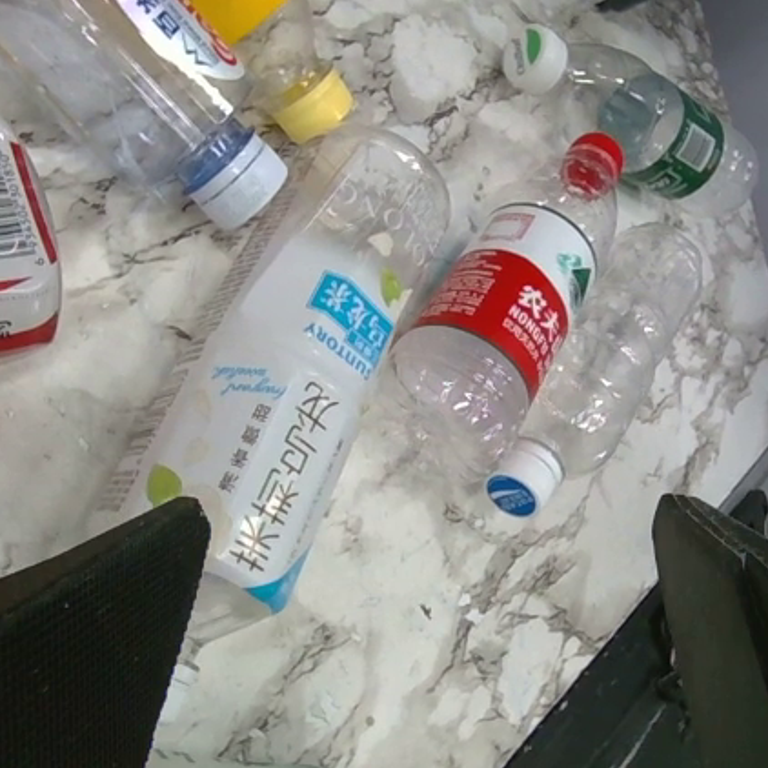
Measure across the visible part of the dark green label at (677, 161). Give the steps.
Physical span ≈ 5.8 cm
Opposite edges: (656, 192), (711, 113)
Span in the image = √((711 − 656)² + (192 − 113)²) = 96 px
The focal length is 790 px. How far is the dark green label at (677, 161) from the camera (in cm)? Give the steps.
Distance = focal length × physical span / span in the image = 790 × 5.8 / 96 = 47.7 cm
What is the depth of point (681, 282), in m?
0.44
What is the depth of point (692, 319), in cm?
59.1
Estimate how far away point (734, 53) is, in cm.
70.6
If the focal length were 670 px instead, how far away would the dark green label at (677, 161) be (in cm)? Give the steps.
Distance = focal length × physical span / span in the image = 670 × 5.8 / 96 = 40.5 cm
